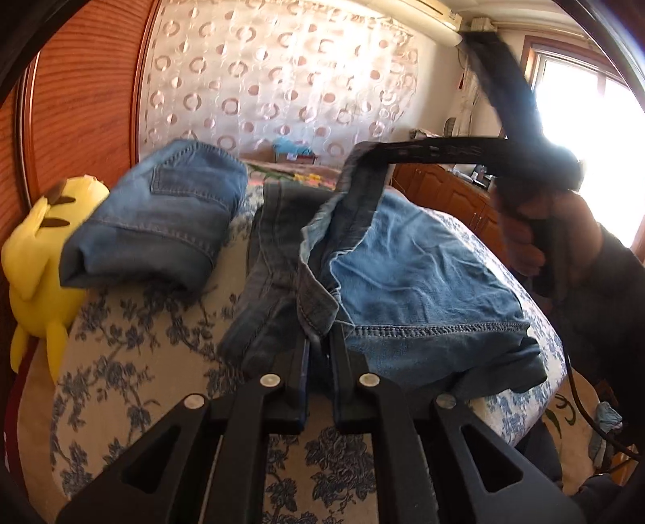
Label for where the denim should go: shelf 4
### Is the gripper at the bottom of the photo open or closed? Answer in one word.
Closed

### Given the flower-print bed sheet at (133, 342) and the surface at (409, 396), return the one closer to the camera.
surface at (409, 396)

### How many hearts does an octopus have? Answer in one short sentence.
An octopus has three hearts.

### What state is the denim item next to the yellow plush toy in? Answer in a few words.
Folded up

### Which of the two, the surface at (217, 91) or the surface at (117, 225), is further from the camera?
surface at (217, 91)

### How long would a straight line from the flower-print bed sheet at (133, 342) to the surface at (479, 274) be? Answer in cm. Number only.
35.5

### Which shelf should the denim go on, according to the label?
The denim should go on shelf 4.

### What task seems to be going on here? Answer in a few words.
Folding jeans on a bed

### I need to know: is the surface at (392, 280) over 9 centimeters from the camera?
yep

